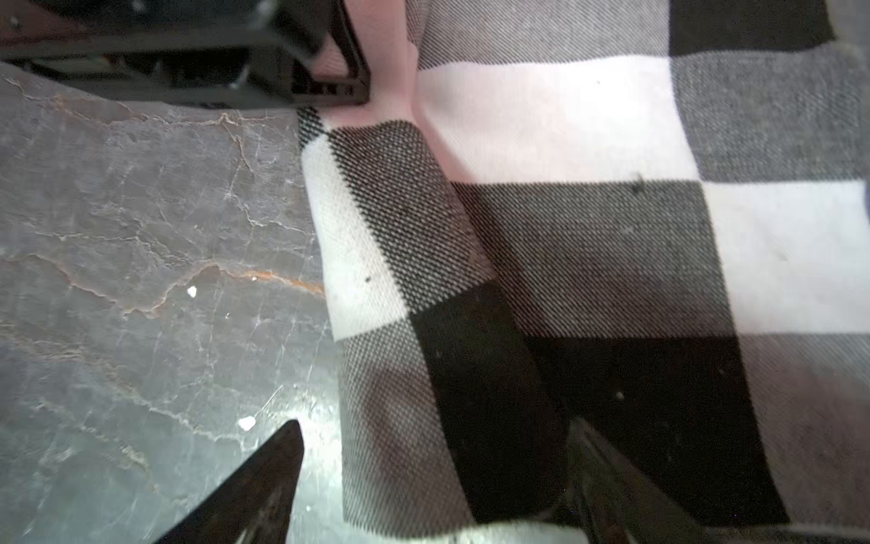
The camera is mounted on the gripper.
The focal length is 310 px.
fingers to the checkered cloth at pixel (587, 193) forward along the gripper's axis	98 mm
L/R of the checkered cloth w.r.t. gripper	right
